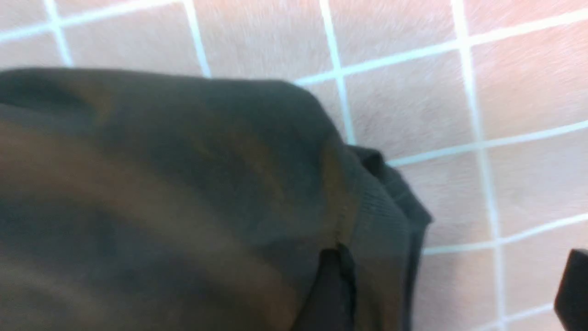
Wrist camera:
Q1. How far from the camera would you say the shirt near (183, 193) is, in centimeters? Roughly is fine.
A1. Approximately 14 centimeters.

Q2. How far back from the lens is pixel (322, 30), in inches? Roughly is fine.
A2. Approximately 5 inches.

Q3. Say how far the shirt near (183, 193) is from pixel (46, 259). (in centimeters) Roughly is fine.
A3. Approximately 5 centimeters.

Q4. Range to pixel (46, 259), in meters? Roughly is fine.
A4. Approximately 0.14 meters.

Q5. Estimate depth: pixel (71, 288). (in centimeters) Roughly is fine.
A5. Approximately 15 centimeters.

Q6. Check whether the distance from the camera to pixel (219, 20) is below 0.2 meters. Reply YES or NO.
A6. YES.

